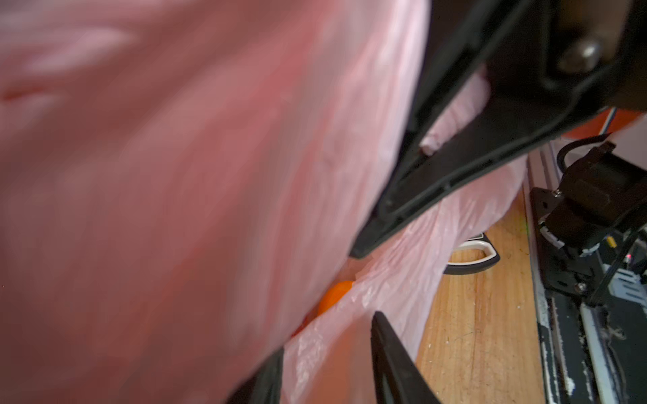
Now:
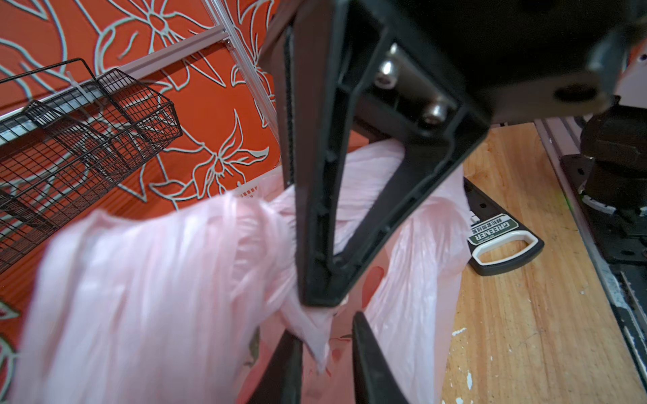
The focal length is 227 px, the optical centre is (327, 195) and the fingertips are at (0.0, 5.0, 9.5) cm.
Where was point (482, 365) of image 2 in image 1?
[421, 349]
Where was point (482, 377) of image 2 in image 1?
[418, 360]
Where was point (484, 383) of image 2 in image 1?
[418, 366]
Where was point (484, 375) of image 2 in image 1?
[420, 358]
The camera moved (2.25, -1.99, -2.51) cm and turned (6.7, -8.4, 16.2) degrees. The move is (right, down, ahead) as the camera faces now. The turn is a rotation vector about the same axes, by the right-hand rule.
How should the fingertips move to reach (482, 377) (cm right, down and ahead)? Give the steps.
Match in image 1: (418, 360)
Lens distortion: small, but non-square pixels can throw off triangulation
Estimated depth: about 24.8 cm
Right of the camera: about 17.0 cm
Down from the camera: about 18.7 cm
Offset = (right, down, depth) - fingertips = (17.0, 18.7, 24.8) - (0.0, 5.0, 9.5) = (17.0, 13.7, 15.3) cm
Is that point where the fingertips would close? no
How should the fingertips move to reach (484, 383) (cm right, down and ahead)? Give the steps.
Match in image 1: (418, 366)
Lens distortion: small, but non-square pixels can throw off triangulation
Estimated depth: about 24.5 cm
Right of the camera: about 16.9 cm
Down from the camera: about 19.2 cm
Offset = (right, down, depth) - fingertips = (16.9, 19.2, 24.5) - (0.0, 5.0, 9.5) = (16.9, 14.2, 15.0) cm
Is that point where the fingertips would close? no
